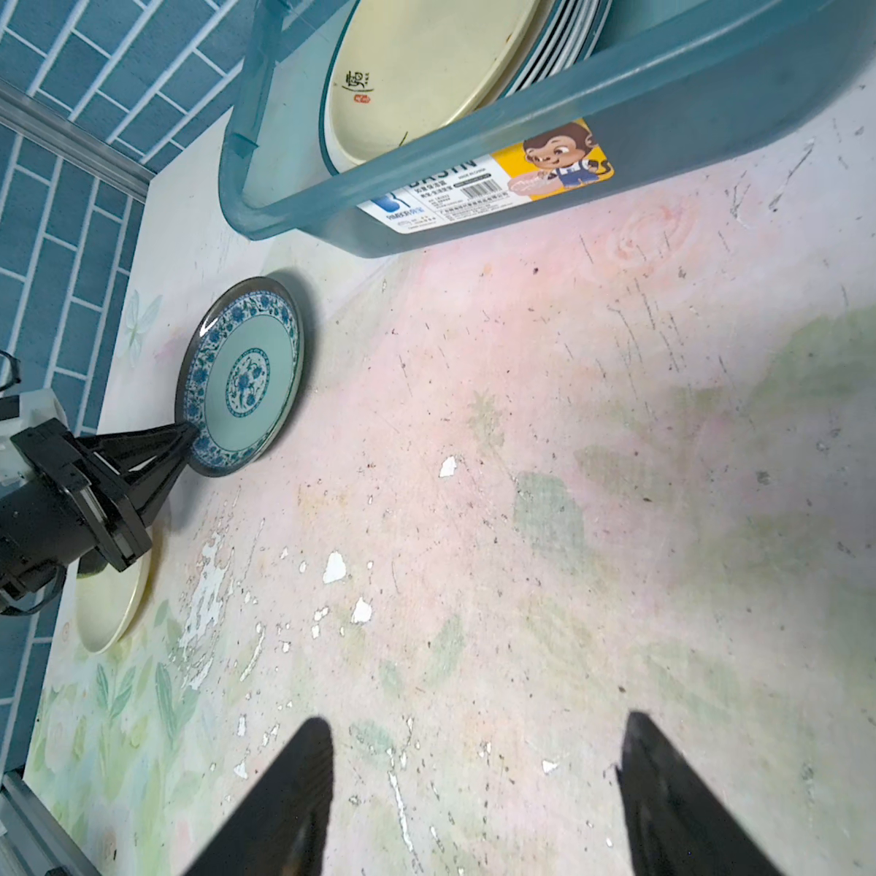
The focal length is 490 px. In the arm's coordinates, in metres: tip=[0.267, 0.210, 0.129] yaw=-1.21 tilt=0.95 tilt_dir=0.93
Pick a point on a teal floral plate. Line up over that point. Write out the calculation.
Teal floral plate: pixel (244, 363)
Going straight down, the gripper lands at: (655, 676)
Error right in the picture ≈ -0.306 m
Error up in the picture ≈ 0.205 m
Picture right, in the arm's axes = (cos(yaw), sin(yaw)) = (cos(-1.21), sin(-1.21)) = (0.353, -0.936)
Picture up, in the arm's axes = (-sin(yaw), cos(yaw)) = (0.936, 0.353)
Move = error right × picture right + error up × picture up = -0.306 × (0.353, -0.936) + 0.205 × (0.936, 0.353) = (0.084, 0.359) m
Goal = tip + move = (0.267, 0.210) + (0.084, 0.359) = (0.351, 0.569) m
Length of the move = √(0.084² + 0.359²) = 0.369 m
Lined up before moving (within 0.02 m)? 0.369 ≥ 0.02, so no
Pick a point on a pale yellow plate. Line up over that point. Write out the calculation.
Pale yellow plate: pixel (423, 56)
Going straight down, the gripper lands at: (655, 676)
Error right in the picture ≈ -0.079 m
Error up in the picture ≈ 0.301 m
Picture right, in the arm's axes = (cos(yaw), sin(yaw)) = (cos(-1.21), sin(-1.21)) = (0.353, -0.936)
Picture up, in the arm's axes = (-sin(yaw), cos(yaw)) = (0.936, 0.353)
Move = error right × picture right + error up × picture up = -0.079 × (0.353, -0.936) + 0.301 × (0.936, 0.353) = (0.254, 0.180) m
Goal = tip + move = (0.267, 0.210) + (0.254, 0.180) = (0.521, 0.390) m
Length of the move = √(0.254² + 0.180²) = 0.311 m
Lined up before moving (within 0.02 m)? 0.311 ≥ 0.02, so no
